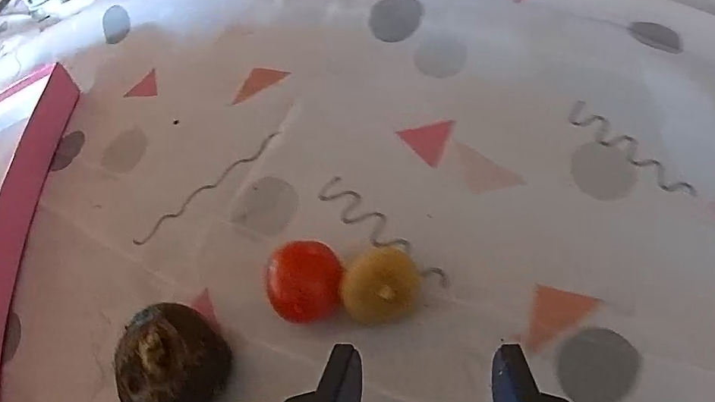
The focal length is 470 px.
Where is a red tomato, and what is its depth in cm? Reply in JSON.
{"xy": [303, 277], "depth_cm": 15.6}
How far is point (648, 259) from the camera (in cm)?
17.1
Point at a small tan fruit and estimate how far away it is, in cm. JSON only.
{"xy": [379, 290], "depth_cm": 15.3}
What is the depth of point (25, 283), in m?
0.180
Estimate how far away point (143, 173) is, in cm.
21.0
